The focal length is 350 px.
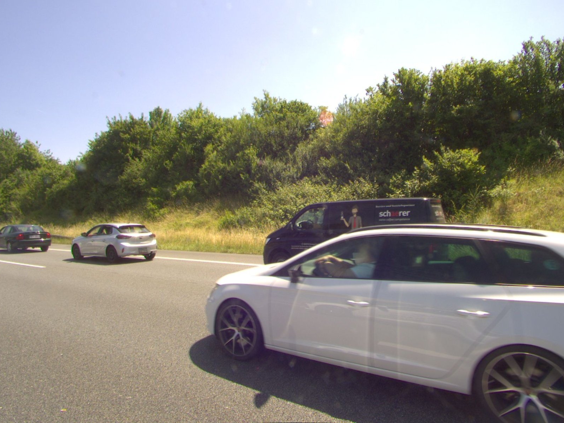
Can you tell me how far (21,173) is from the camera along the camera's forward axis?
173ft

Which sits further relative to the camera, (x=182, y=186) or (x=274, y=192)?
(x=182, y=186)

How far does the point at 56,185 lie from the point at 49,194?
204 centimetres

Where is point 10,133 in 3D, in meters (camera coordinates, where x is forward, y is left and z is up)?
(56.67, 42.86, 11.91)

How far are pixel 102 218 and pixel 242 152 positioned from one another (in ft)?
50.5

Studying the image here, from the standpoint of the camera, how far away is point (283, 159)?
88.9 ft

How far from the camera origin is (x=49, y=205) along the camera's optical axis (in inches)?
1625

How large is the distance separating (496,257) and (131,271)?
10.2 m

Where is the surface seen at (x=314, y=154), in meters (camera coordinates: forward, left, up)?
(27.02, -2.60, 4.28)

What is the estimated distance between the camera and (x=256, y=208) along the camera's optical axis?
76.1 feet

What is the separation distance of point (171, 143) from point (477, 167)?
31.1 meters

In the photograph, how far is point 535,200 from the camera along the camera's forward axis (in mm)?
15495

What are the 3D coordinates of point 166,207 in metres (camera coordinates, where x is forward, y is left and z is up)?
(31.10, 10.24, 0.38)

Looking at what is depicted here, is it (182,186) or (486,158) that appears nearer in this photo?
(486,158)

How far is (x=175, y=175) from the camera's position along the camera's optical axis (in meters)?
32.7

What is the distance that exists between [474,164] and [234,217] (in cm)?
1429

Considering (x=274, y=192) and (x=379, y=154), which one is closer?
(x=379, y=154)

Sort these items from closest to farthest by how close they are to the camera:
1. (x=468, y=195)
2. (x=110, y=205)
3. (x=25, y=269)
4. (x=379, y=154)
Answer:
1. (x=25, y=269)
2. (x=468, y=195)
3. (x=379, y=154)
4. (x=110, y=205)

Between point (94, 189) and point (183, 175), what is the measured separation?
420 inches

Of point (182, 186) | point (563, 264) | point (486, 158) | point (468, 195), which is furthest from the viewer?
point (182, 186)

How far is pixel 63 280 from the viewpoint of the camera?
9.07 meters

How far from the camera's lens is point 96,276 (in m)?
9.76

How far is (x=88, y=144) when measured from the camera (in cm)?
3917
